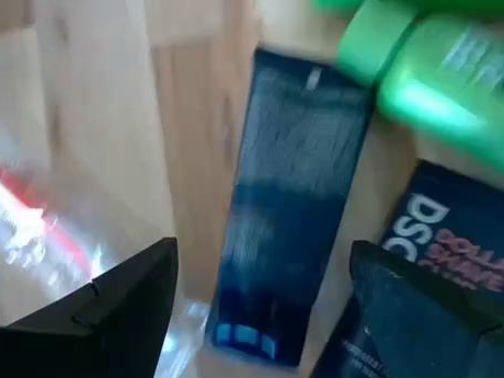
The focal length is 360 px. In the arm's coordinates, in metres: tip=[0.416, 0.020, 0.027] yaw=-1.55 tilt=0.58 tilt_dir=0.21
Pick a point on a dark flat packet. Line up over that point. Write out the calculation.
Dark flat packet: at (286, 187)
Where the gripper would land: (266, 262)
Offset right in the image ≈ 0.006 m
Offset up in the image ≈ 0.021 m
Image right, in the arm's axes = (cos(yaw), sin(yaw)) = (cos(-1.55), sin(-1.55)) = (0.021, -1.000)
Image up, in the arm's axes = (-sin(yaw), cos(yaw)) = (1.000, 0.021)
Move = offset right * image right + offset up * image up = 0.006 * (0.021, -1.000) + 0.021 * (1.000, 0.021) = (0.021, -0.006) m
Goal = tip + move = (0.416, 0.020) + (0.021, -0.006) = (0.437, 0.014) m
Length of the move = sqrt(0.021^2 + (-0.006)^2) = 0.022 m
Already lined up (within 0.02 m)? 0.022 >= 0.02, so no
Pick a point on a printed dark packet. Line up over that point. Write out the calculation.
Printed dark packet: at (450, 263)
Where the gripper would land: (266, 262)
Offset right in the image ≈ 0.052 m
Offset up in the image ≈ 0.000 m
Image right, in the arm's axes = (cos(yaw), sin(yaw)) = (cos(-1.55), sin(-1.55)) = (0.021, -1.000)
Image up, in the arm's axes = (-sin(yaw), cos(yaw)) = (1.000, 0.021)
Move = offset right * image right + offset up * image up = 0.052 * (0.021, -1.000) + 0.000 * (1.000, 0.021) = (0.001, -0.052) m
Goal = tip + move = (0.416, 0.020) + (0.001, -0.052) = (0.417, -0.032) m
Length of the move = sqrt(0.001^2 + (-0.052)^2) = 0.052 m
Already lined up (within 0.02 m)? 0.052 >= 0.02, so no
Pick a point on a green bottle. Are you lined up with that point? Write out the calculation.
Green bottle: at (473, 76)
Where the gripper would land: (266, 262)
Offset right in the image ≈ 0.056 m
Offset up in the image ≈ 0.047 m
Image right, in the arm's axes = (cos(yaw), sin(yaw)) = (cos(-1.55), sin(-1.55)) = (0.021, -1.000)
Image up, in the arm's axes = (-sin(yaw), cos(yaw)) = (1.000, 0.021)
Move = offset right * image right + offset up * image up = 0.056 * (0.021, -1.000) + 0.047 * (1.000, 0.021) = (0.048, -0.055) m
Goal = tip + move = (0.416, 0.020) + (0.048, -0.055) = (0.464, -0.035) m
Length of the move = sqrt(0.048^2 + (-0.055)^2) = 0.073 m
Lined up (within 0.02 m)? 0.073 >= 0.02, so no
